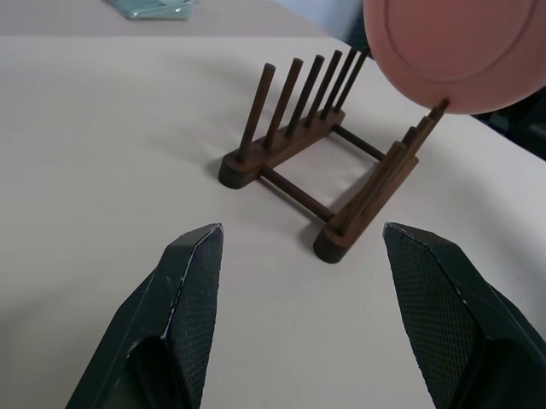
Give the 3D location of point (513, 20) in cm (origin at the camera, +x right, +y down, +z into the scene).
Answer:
(17.0, -13.3, 23.6)

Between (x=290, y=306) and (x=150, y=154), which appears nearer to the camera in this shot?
(x=290, y=306)

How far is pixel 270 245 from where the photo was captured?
8.96 inches

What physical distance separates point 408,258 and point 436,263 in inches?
0.61

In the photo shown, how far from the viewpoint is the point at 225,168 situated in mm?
251

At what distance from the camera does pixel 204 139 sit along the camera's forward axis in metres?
0.292

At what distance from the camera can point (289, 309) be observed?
194 millimetres

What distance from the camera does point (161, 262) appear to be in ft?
0.241

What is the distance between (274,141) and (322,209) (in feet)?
0.262

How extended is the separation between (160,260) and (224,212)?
0.162 m

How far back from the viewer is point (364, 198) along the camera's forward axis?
23.1cm

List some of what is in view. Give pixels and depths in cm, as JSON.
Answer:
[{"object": "rack", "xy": [299, 153], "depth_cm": 32.8}]

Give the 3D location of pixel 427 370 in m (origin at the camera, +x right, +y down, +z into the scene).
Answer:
(0.035, 0.038, 0.077)

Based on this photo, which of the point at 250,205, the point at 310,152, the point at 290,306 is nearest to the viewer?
the point at 290,306

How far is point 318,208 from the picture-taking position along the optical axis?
0.842 feet

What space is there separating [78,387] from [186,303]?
0.87 inches

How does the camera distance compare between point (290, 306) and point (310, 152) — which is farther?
point (310, 152)

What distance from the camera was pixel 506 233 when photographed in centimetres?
34.9
